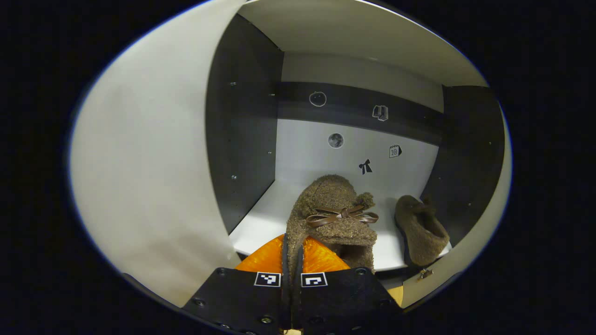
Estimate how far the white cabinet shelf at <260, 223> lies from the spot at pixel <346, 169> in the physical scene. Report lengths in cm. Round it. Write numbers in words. twenty-five centimetres
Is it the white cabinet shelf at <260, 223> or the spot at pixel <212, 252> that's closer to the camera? the spot at pixel <212, 252>
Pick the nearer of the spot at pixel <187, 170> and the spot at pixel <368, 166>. the spot at pixel <187, 170>
